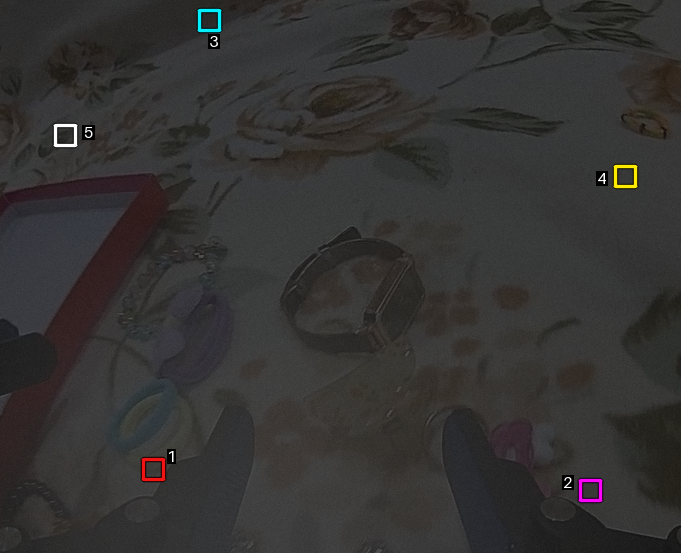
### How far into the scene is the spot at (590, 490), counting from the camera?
roughly 124 millimeters

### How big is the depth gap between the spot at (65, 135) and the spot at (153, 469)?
roughly 306 millimeters

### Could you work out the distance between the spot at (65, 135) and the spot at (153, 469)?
roughly 464 millimeters

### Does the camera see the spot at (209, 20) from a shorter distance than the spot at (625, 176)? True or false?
false

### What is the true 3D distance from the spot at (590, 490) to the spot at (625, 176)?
roughly 152 millimeters

